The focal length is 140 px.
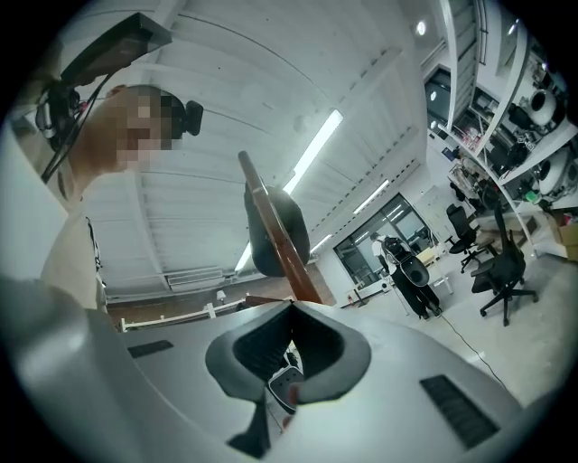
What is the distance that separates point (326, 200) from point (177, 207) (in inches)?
108.74

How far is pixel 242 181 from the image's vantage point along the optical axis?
1673 millimetres

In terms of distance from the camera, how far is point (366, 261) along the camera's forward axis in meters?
4.85

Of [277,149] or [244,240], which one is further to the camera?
[244,240]

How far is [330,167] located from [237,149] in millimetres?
1516

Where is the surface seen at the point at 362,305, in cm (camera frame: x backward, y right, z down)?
(-422.7, 245.1, 253.0)

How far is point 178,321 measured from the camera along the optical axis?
2.24m

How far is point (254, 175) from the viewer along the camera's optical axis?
290 millimetres

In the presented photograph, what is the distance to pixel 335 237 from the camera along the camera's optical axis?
5.61 m

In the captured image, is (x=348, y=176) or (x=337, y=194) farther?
(x=337, y=194)

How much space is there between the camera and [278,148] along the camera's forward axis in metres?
1.51

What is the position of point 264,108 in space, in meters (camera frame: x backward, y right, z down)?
(-1.048, -0.291, -1.234)

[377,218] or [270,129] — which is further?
[377,218]

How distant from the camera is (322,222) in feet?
12.61

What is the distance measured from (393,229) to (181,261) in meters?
6.20

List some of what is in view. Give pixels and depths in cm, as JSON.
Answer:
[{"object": "stand", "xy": [279, 239], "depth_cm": 20.8}]

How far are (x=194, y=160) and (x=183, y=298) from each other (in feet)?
11.35

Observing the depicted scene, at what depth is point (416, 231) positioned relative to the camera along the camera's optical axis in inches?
141.73
